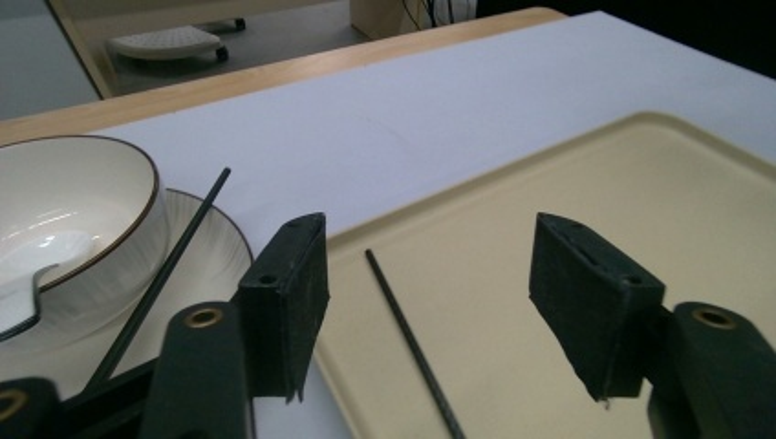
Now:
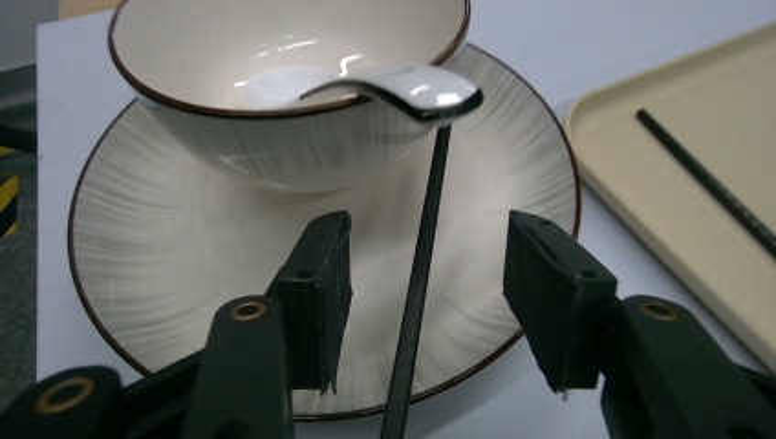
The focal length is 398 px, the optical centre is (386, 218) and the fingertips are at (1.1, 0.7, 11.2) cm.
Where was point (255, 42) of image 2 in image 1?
[4, 226]
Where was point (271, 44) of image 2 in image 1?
[22, 225]
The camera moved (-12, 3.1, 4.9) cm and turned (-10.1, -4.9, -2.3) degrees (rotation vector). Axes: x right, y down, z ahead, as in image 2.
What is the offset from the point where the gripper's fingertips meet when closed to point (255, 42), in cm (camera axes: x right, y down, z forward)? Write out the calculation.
Match in image 1: (4, 226)
Lens distortion: small
Without the rotation = (4, 226) rotated by (10.1, 4.9, 2.3) degrees = (61, 143)
Shift in x = 61 - 255 = -194 px
Pixels from centre = 61 - 386 = -325 px
Depth = (focal length * move right - pixels from centre * move ahead) / shift = (398 * (-12) - (-325) * 4.9) / (-194) = (-4776 - (-1592.5)) / (-194) = -3183.5 / (-194) = 16.4 cm
Right of the camera = (x - centre x) * depth / focal length = (255 - 386) * 16.4 / 398 = -5.4 cm
Down from the camera = (y - centre y) * depth / focal length = (42 - 218) * 16.4 / 398 = -7.3 cm
From the fingertips = (right, down, depth) - fingertips = (-5.4, -7.3, 16.4) - (1.1, 0.7, 11.2) = (-6.5, -8.0, 5.2) cm
Would closing now pinch that exact spot? no
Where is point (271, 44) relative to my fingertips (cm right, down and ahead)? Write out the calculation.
Match in image 1: (22, 225)
Lens distortion: small
Without the rotation = (22, 225) rotated by (10.1, 4.9, 2.3) degrees = (77, 143)
Shift in x = 77 - 271 = -194 px
Pixels from centre = 77 - 386 = -309 px
Depth = (focal length * move right - pixels from centre * move ahead) / shift = (398 * (-12) - (-309) * 4.9) / (-194) = (-4776 - (-1514.1)) / (-194) = -3261.9 / (-194) = 16.8 cm
Right of the camera = (x - centre x) * depth / focal length = (271 - 386) * 16.8 / 398 = -4.9 cm
Down from the camera = (y - centre y) * depth / focal length = (44 - 218) * 16.8 / 398 = -7.3 cm
From the fingertips = (right, down, depth) - fingertips = (-4.9, -7.3, 16.8) - (1.1, 0.7, 11.2) = (-6.0, -8.0, 5.6) cm
Would closing now pinch that exact spot? no
